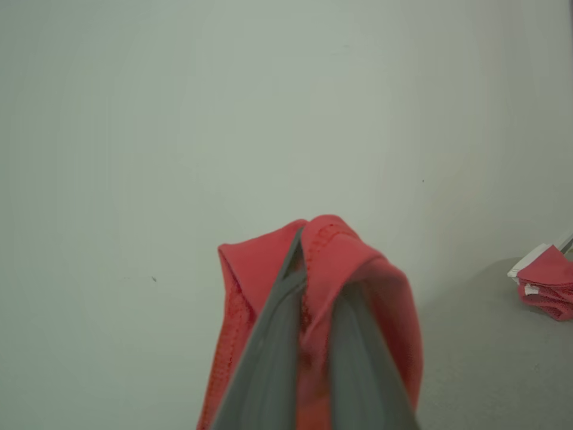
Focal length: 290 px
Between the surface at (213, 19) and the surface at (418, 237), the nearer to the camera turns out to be the surface at (213, 19).
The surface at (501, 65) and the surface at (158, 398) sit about 107 cm from each other.
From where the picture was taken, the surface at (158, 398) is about 44 cm away.
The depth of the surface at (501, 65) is 73 cm.
